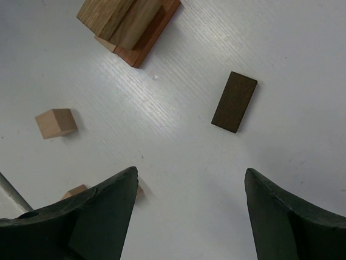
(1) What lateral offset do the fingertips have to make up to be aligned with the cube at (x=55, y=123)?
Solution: 172 mm left
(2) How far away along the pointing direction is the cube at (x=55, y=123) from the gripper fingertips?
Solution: 122 mm
